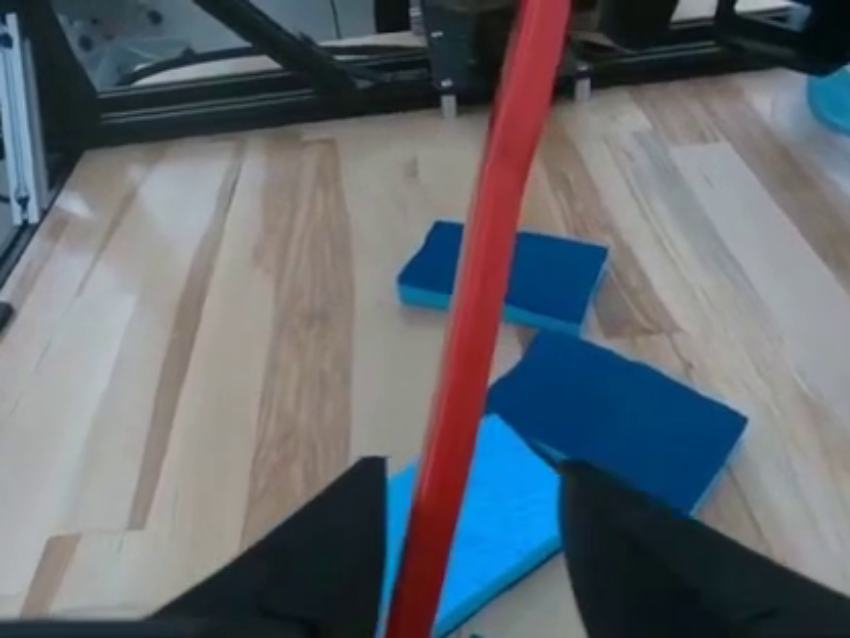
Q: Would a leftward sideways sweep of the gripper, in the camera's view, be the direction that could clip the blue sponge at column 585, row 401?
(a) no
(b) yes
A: a
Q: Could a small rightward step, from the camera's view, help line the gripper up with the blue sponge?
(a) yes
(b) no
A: a
